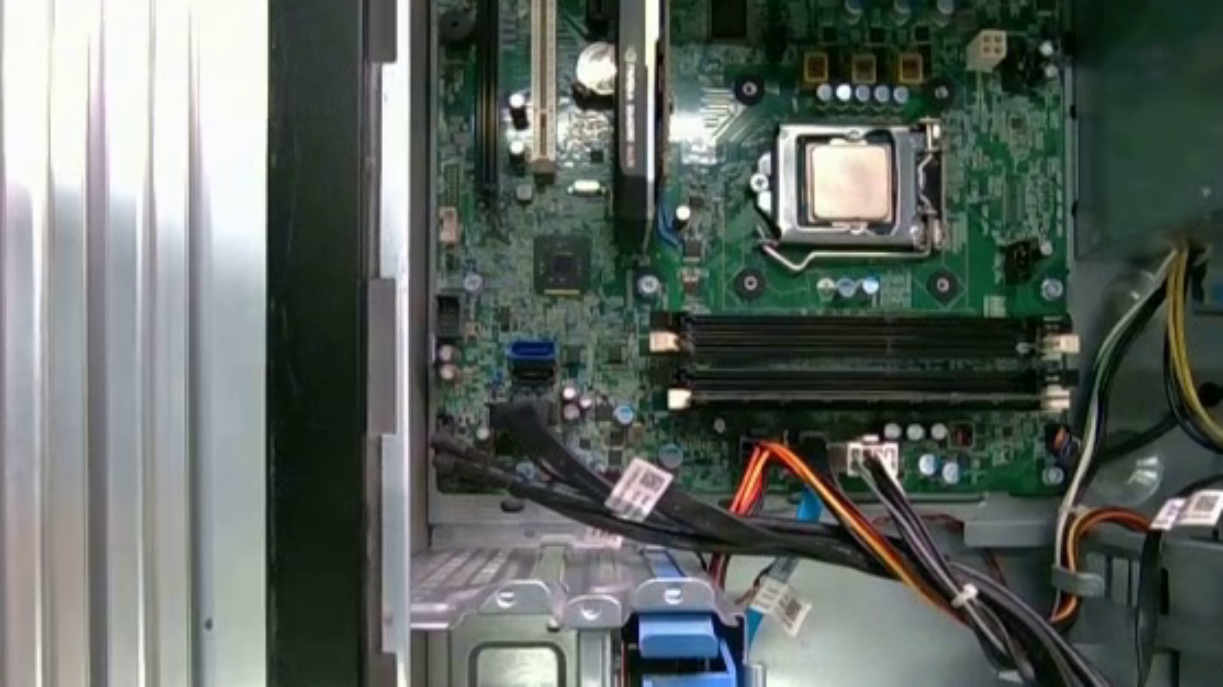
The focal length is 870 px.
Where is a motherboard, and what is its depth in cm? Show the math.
Location: (749, 143)
Opposite edges: (438, 201), (1068, 201)
Size in pixels = 1068 - 438 = 630 px
True size ≈ 24.5 cm
Distance = focal length · true size / size in pixels = 870 · 24.5 / 630 = 33.8 cm
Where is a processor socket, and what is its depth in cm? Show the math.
Location: (844, 187)
Opposite edges: (756, 191), (943, 188)
Size in pixels = √((943 - 756)² + (191 - 188)²) = 187 px
True size ≈ 7.3 cm
Distance = focal length · true size / size in pixels = 870 · 7.3 / 187 = 34.0 cm
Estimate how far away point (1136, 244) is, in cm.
32.3
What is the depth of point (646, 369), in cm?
32.9
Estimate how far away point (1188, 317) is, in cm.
34.9
